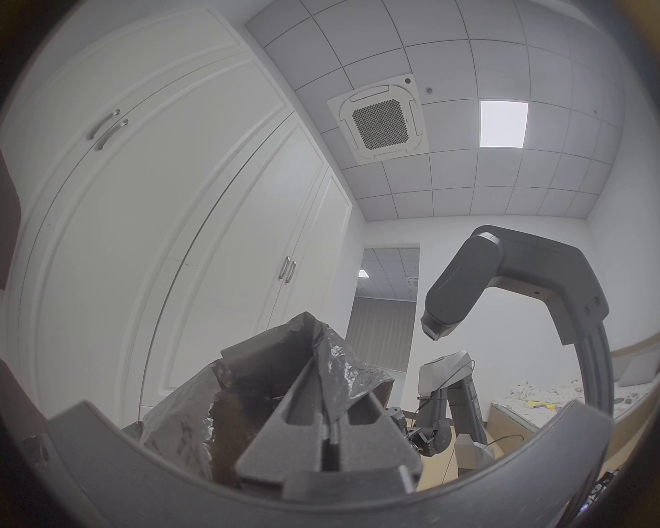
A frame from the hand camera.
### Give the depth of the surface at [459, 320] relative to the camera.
It's about 0.4 feet away.

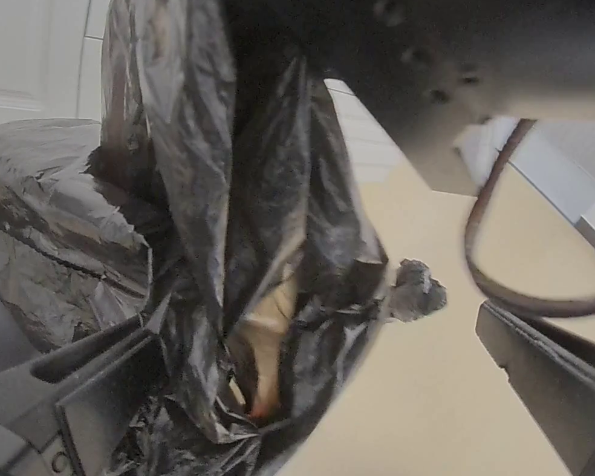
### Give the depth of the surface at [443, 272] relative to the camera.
It's about 2.5 feet away.

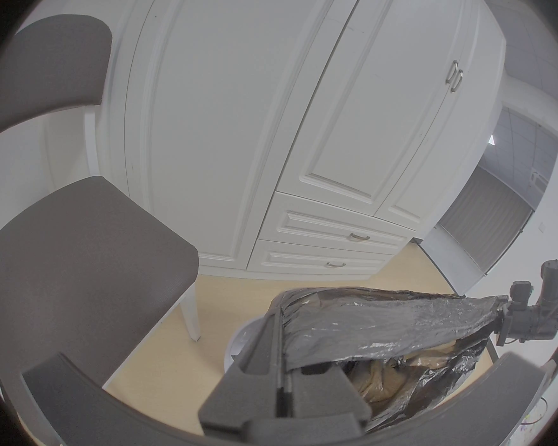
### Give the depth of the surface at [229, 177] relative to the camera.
It's about 1.3 feet away.

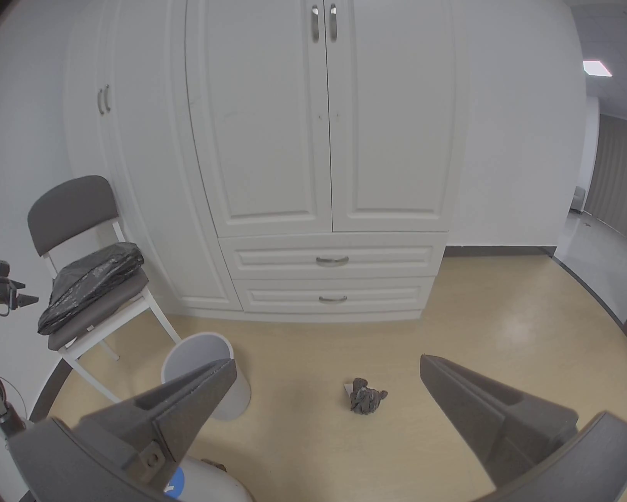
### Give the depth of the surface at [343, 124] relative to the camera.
It's about 1.6 feet away.

